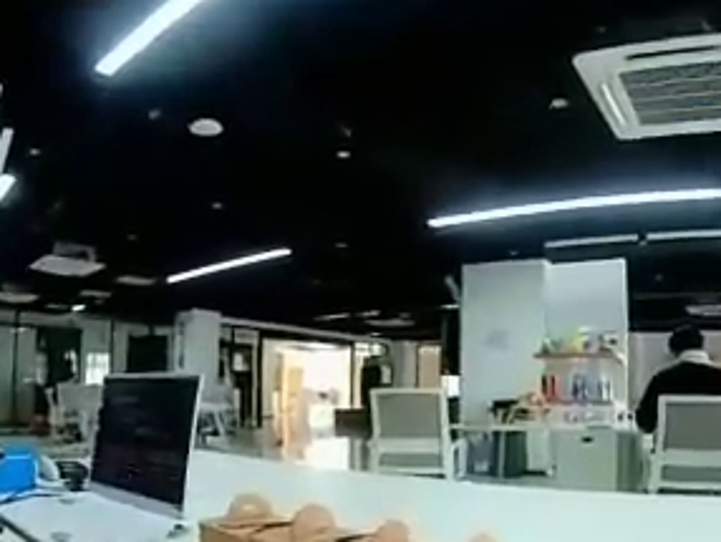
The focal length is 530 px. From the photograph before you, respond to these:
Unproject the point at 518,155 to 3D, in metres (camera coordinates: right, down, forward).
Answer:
(1.101, -0.874, 3.697)

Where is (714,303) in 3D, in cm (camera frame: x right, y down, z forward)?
(365.6, 20.8, 465.5)

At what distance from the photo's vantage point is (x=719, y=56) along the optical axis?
1855 millimetres

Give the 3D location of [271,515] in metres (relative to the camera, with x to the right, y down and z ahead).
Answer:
(-0.118, 0.284, 0.583)

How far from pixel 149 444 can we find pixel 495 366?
4365 mm

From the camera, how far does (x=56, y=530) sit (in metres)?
0.672

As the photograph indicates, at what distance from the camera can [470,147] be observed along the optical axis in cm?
368.6

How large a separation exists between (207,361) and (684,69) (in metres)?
4.868

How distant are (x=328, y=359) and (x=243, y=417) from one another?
1077 mm

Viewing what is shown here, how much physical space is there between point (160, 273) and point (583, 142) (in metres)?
4.401

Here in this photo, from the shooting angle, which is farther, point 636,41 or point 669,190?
point 669,190

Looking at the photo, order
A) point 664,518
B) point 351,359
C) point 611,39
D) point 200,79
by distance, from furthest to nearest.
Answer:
point 351,359, point 200,79, point 611,39, point 664,518

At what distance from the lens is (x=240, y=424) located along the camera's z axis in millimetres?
5146

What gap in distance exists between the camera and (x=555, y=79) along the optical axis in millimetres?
2826

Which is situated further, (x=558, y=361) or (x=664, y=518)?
(x=558, y=361)

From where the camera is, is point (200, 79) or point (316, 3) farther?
point (200, 79)

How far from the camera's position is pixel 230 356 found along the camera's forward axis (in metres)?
5.350

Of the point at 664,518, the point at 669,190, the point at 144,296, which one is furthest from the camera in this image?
the point at 144,296

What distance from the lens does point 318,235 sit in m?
5.324

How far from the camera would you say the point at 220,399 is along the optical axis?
5187 mm

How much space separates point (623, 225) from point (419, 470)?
3144 mm

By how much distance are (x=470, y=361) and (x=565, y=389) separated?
1272 mm

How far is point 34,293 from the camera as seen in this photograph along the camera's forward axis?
17.791 ft
